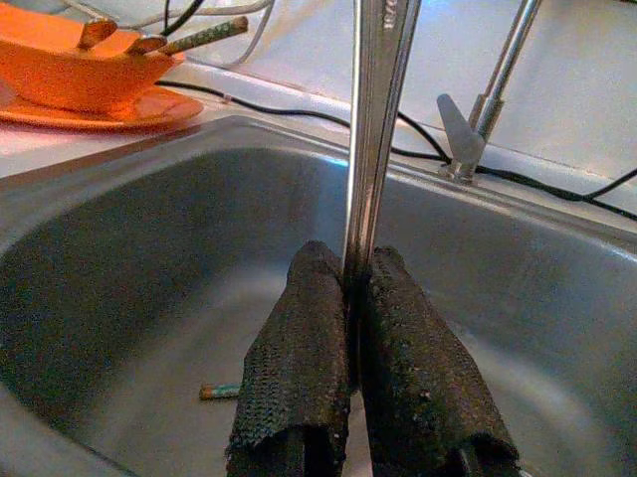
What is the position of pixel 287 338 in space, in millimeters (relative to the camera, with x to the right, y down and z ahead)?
(-5, 17, 64)

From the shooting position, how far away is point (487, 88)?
38.8 centimetres

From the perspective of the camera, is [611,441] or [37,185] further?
[611,441]

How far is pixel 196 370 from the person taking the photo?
326 millimetres

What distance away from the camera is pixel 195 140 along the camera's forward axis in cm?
35.0

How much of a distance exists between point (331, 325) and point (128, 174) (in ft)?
0.79

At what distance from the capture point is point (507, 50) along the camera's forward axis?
366 mm

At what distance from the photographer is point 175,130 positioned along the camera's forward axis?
35.4cm

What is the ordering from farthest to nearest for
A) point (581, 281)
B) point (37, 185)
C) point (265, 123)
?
point (265, 123) > point (581, 281) > point (37, 185)

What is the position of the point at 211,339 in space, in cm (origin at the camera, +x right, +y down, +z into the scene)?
(-9.6, 9.7, 35.4)

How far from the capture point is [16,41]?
0.27 m

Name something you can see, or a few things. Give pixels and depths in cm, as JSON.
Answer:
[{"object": "small stick-like scrap", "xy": [218, 391], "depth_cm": 31.7}, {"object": "slim metal utensil", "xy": [375, 118], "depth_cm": 8.0}]

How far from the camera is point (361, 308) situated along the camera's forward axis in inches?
3.24

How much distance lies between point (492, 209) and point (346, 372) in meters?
0.36

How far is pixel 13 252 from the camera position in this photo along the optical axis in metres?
0.18

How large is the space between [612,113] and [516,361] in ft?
0.91

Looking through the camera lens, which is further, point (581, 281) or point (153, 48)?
point (581, 281)

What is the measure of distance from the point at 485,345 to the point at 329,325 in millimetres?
407
